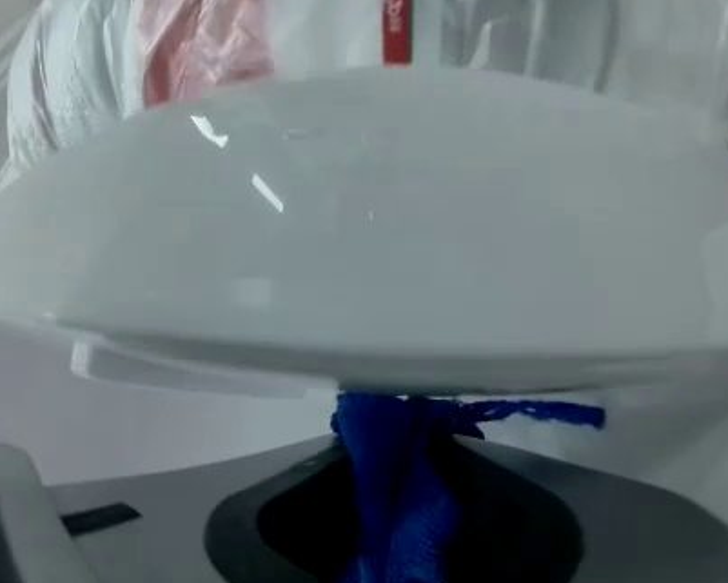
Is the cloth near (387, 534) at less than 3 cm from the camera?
No
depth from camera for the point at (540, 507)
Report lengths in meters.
0.047 m
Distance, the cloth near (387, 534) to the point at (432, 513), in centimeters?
1.9 cm
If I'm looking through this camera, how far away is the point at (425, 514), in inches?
2.8 in
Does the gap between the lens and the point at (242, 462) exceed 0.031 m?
Yes
